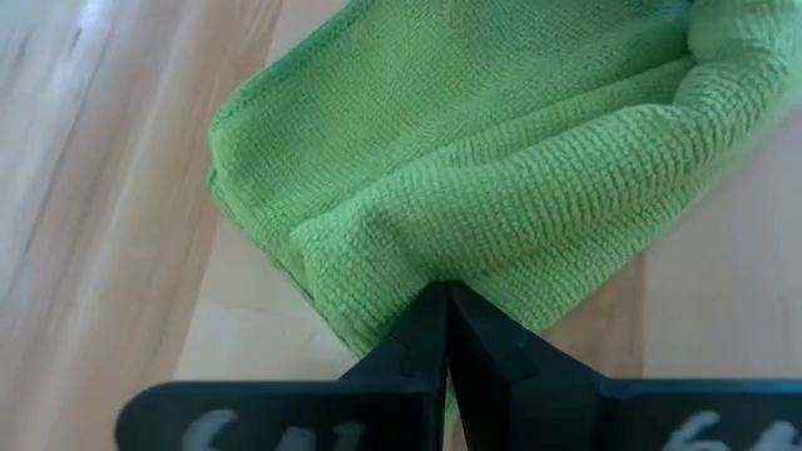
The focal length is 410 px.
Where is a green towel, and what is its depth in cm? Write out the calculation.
Pixel: (478, 142)
Opposite edges: (209, 177), (717, 177)
Size in the image = 717 − 209 = 508 px
Physical size ≈ 14.9 cm
Distance = focal length × physical size ÷ size in the image = 410 × 14.9 ÷ 508 = 12.0 cm
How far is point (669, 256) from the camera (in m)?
0.110
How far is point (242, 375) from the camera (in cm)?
12.1
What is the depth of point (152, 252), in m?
0.138
